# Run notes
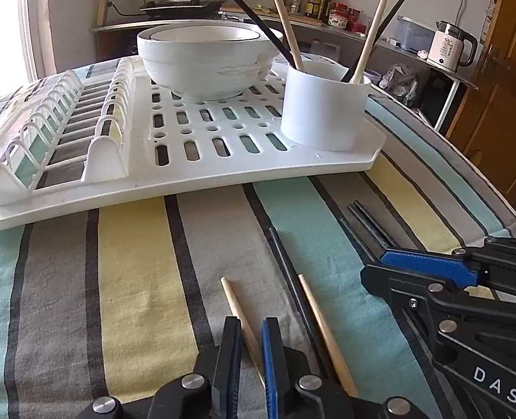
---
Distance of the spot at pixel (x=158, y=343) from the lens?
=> Approximately 0.113 m.
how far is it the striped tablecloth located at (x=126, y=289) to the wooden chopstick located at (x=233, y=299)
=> Approximately 0.055 m.
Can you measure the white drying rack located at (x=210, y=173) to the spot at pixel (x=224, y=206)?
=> Approximately 0.026 m.
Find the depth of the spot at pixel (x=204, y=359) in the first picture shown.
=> Approximately 0.089 m.
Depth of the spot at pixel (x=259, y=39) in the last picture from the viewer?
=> Approximately 0.240 m.
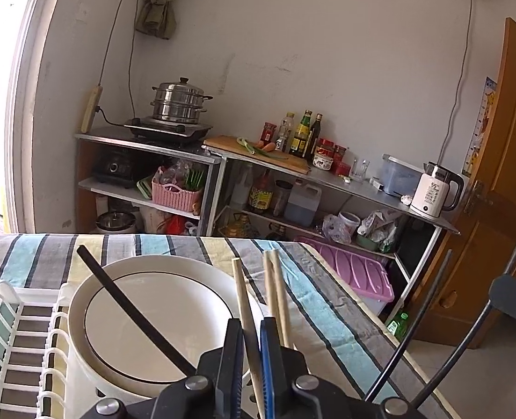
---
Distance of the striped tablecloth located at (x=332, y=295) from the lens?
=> Approximately 0.423 m.
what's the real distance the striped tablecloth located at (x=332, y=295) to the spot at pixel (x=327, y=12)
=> Approximately 1.562 m.
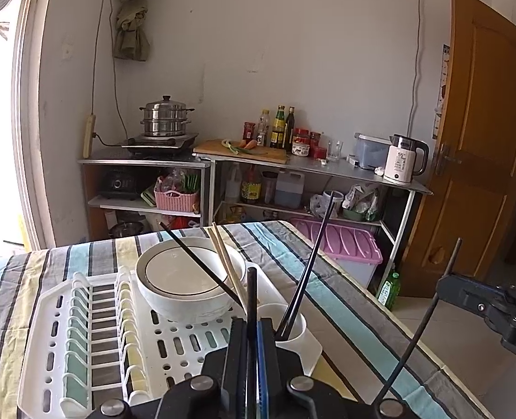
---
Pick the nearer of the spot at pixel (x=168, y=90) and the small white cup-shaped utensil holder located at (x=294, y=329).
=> The small white cup-shaped utensil holder located at (x=294, y=329).
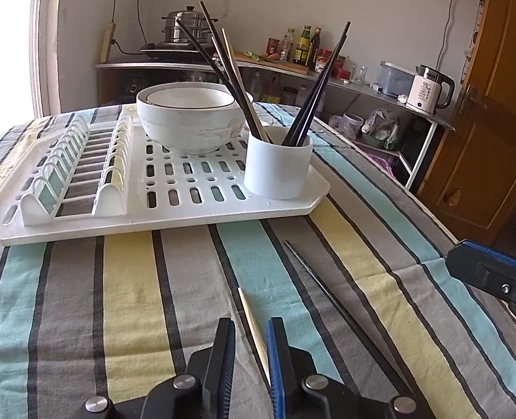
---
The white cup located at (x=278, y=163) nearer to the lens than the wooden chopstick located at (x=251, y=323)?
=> No.
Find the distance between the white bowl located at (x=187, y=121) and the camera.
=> Approximately 0.312 m.
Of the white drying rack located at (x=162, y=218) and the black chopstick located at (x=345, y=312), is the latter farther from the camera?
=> No.
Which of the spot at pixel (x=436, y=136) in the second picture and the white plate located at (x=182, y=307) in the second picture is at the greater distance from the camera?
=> The spot at pixel (x=436, y=136) in the second picture.
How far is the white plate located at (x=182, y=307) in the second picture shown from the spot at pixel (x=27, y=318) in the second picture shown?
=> Approximately 0.183 m.
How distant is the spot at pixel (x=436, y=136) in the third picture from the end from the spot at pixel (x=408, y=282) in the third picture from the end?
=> Approximately 0.875 m.
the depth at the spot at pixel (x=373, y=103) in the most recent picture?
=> Approximately 1.571 m.
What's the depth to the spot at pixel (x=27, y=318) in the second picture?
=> Approximately 0.216 m.
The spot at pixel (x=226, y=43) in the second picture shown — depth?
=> Approximately 1.429 m.
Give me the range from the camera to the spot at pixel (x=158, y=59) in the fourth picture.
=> Approximately 1.260 m.
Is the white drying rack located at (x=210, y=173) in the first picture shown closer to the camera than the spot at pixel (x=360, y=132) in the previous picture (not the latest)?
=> Yes.
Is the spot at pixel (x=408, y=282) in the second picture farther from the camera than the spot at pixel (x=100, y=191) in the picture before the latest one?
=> No.
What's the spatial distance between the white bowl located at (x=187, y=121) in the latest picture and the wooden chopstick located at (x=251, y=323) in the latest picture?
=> Approximately 0.231 m.
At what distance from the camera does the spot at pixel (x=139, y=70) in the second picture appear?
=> Approximately 1.464 m.
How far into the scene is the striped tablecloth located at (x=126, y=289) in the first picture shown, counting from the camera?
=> Approximately 0.131 m.
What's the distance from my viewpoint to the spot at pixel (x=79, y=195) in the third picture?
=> Approximately 1.380 m.
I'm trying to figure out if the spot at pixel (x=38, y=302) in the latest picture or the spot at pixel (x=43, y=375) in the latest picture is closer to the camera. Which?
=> The spot at pixel (x=43, y=375) in the latest picture.
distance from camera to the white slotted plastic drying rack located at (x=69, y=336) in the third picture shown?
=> Approximately 0.297 m.
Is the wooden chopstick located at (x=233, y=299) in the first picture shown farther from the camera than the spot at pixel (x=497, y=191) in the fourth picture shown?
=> No.
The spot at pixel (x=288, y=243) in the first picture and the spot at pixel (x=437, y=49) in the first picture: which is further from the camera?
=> The spot at pixel (x=437, y=49) in the first picture.
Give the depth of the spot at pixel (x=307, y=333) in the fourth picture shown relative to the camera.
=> Approximately 0.190 m.
